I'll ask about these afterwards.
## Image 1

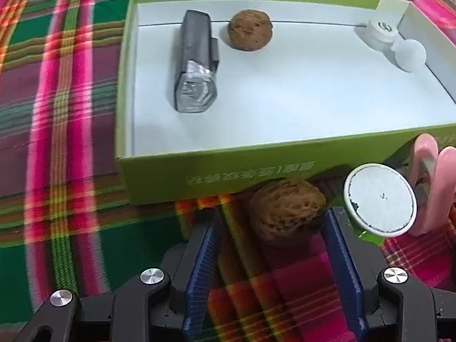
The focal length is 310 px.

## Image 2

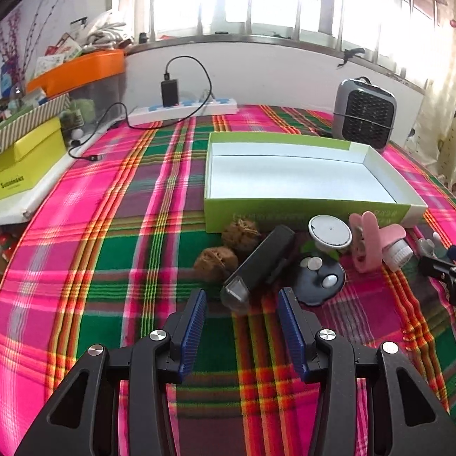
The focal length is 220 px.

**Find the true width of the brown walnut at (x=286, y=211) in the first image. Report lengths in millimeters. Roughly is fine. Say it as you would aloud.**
Thirty millimetres.

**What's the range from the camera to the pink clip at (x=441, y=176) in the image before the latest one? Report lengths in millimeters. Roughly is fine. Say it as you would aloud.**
One hundred twenty-eight millimetres.

